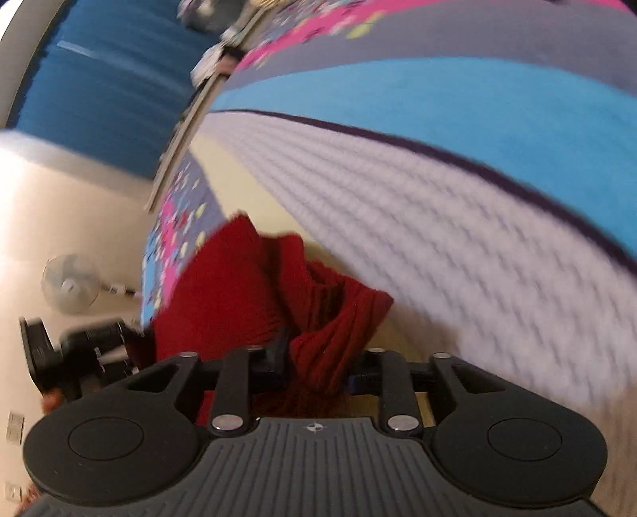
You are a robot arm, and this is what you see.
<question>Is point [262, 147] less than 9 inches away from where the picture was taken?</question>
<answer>No.</answer>
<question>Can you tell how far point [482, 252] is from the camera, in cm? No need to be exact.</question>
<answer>Point [482, 252] sits about 15 centimeters away.</answer>
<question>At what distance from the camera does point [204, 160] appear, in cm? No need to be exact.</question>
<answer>The depth is 85 centimeters.</answer>
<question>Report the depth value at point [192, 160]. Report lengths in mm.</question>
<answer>Depth: 1059 millimeters.</answer>
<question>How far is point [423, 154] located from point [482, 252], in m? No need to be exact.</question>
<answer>They're about 0.09 meters apart.</answer>
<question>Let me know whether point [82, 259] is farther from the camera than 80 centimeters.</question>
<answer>Yes.</answer>
